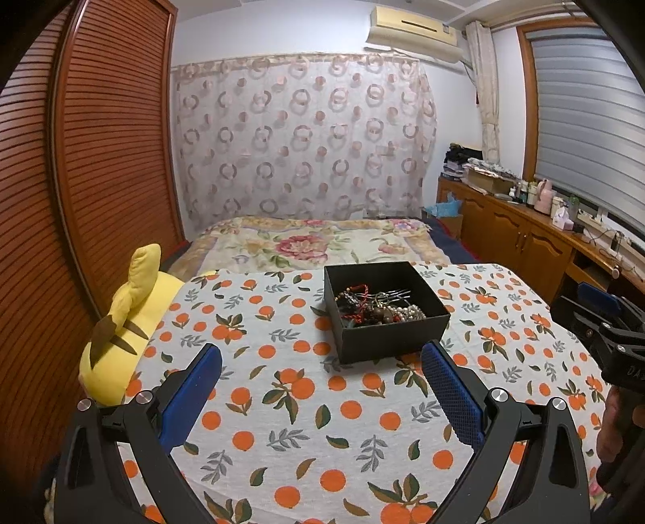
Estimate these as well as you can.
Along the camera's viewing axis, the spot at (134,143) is 0.67 m out.
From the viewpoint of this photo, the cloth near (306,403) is 0.22 m away.
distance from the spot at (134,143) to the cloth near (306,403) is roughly 1.09 m
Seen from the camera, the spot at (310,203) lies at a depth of 2.13 m.
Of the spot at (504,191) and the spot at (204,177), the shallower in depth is the spot at (504,191).
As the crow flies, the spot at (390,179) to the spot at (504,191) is 1.01 m.
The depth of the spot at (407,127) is 1.80 m.
